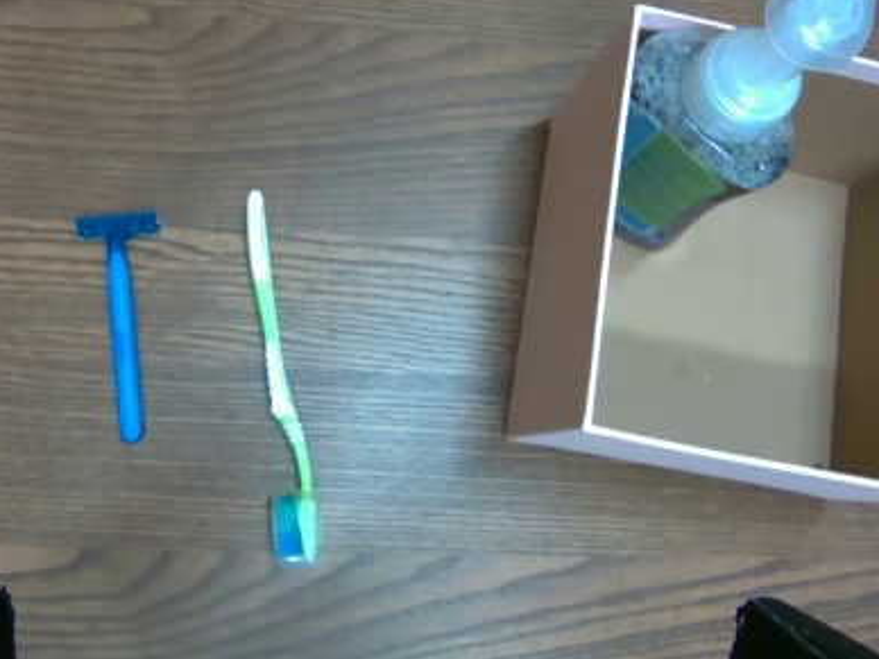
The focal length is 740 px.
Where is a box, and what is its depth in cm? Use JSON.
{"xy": [778, 356], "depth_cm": 41.0}
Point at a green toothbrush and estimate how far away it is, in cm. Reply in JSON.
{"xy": [295, 506], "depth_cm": 35.5}
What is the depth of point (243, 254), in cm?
38.2
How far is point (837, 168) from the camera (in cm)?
41.1
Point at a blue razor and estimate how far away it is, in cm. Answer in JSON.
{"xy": [109, 227], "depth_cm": 36.8}
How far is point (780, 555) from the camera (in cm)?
39.3
